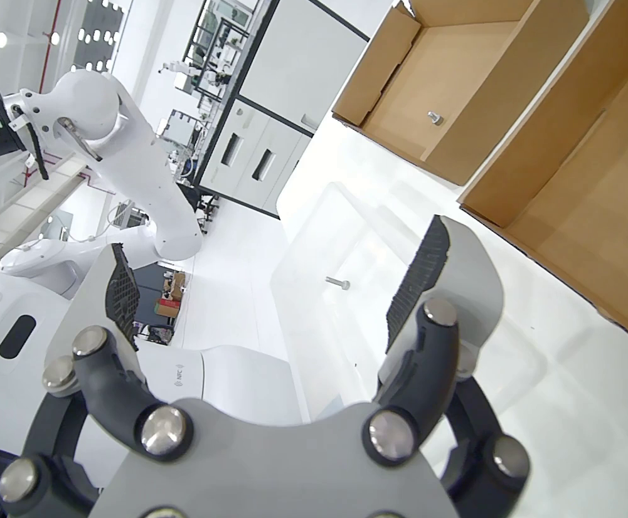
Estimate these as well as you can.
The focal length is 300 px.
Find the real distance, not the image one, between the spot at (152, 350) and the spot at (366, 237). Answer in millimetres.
My estimate is 390 millimetres.
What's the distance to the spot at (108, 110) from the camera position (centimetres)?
Its depth is about 35.7 centimetres.
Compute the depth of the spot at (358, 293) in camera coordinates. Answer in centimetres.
The camera is 45.9 centimetres from the spot at (358, 293).
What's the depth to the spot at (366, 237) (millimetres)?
Depth: 480 millimetres.
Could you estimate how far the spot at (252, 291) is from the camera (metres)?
Somewhere near 2.750 metres.
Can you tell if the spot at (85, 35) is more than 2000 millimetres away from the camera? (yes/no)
yes
